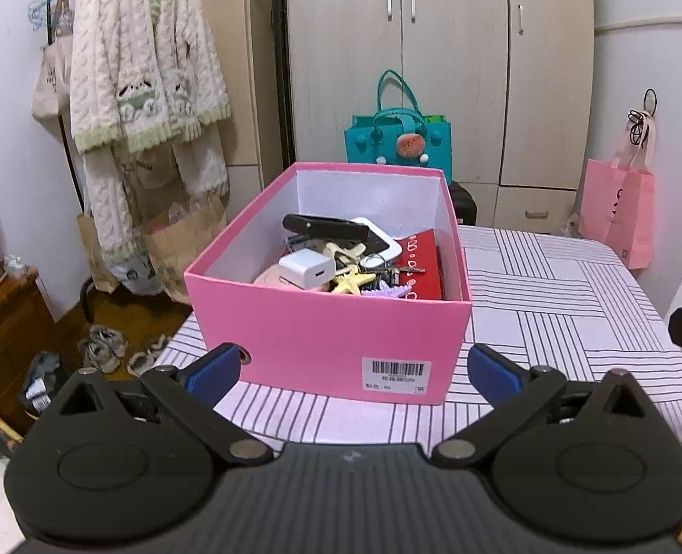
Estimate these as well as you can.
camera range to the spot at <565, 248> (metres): 0.489
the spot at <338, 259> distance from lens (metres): 0.401
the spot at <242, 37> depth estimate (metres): 1.012
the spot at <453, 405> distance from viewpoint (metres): 0.275
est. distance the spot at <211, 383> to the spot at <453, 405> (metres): 0.226
